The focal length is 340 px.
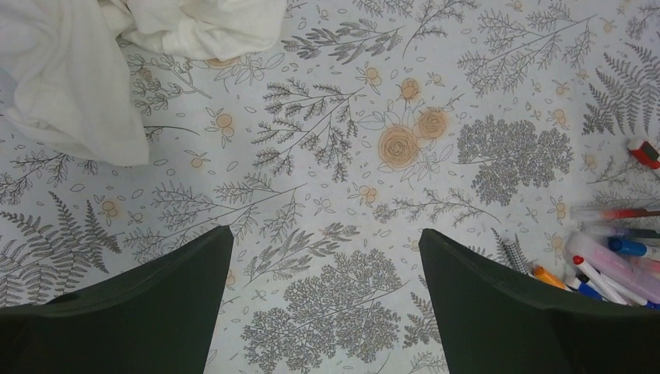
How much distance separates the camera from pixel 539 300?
0.071m

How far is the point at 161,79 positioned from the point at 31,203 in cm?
14.1

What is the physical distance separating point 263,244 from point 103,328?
9.07 inches

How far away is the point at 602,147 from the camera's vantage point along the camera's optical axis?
0.351 metres

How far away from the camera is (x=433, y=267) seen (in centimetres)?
13.1

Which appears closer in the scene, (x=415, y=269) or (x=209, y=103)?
(x=209, y=103)

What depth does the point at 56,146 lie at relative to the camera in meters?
0.254

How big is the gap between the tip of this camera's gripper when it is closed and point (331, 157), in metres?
0.160

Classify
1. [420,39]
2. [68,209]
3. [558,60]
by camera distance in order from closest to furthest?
[68,209] → [420,39] → [558,60]

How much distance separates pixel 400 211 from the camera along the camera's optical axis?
1.031 feet

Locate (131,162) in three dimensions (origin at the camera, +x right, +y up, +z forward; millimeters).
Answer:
(-156, 22, 260)

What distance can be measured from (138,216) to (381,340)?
0.243 m

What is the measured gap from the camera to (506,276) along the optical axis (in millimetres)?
90

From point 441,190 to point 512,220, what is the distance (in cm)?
8.4

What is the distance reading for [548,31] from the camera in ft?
1.106

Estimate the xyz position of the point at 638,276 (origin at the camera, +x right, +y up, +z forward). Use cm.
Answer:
(31.7, -8.8, 34.2)

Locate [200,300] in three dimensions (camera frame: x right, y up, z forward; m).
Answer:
(-0.044, -0.037, 0.112)

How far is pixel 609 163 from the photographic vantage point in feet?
1.159

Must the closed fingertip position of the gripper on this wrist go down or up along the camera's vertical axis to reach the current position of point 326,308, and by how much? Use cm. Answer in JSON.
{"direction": "down", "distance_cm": 8.8}

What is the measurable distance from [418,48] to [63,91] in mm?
290

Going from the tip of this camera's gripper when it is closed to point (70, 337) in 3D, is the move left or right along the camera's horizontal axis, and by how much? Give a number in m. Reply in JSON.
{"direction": "left", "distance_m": 0.043}

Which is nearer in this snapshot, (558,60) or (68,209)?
(68,209)

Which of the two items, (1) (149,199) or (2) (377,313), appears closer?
(1) (149,199)

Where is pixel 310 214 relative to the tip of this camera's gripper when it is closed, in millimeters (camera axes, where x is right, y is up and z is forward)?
(-16, -3, 151)

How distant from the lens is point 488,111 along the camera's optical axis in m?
0.327

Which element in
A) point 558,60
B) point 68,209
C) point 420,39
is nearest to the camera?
point 68,209

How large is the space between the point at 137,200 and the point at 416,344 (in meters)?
0.284
